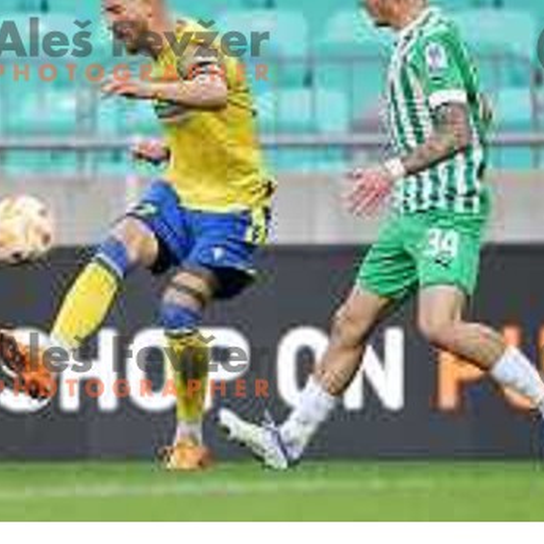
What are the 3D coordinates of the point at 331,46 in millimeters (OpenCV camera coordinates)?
(195, -734, 13703)

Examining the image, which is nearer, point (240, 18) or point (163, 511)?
point (163, 511)

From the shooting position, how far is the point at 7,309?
1255 cm

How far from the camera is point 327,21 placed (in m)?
14.0

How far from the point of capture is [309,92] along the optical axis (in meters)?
13.4

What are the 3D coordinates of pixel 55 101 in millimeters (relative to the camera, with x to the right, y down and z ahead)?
(-678, -535, 13208)

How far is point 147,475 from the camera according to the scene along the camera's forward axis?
476 inches

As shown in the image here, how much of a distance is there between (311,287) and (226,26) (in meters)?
1.16

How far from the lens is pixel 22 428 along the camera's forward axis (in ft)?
41.3

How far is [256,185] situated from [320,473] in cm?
88

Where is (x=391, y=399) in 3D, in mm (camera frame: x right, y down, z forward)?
(359, 382, 12619)

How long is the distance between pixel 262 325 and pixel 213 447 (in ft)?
1.29

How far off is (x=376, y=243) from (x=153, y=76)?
0.84 m

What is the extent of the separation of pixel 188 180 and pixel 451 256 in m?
0.98

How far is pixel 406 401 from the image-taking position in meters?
12.6

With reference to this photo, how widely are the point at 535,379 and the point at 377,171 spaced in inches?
47.1

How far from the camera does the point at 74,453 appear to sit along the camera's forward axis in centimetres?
1259

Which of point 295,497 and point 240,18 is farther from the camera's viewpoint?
point 240,18

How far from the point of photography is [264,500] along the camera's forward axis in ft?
37.4

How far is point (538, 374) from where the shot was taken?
1207cm
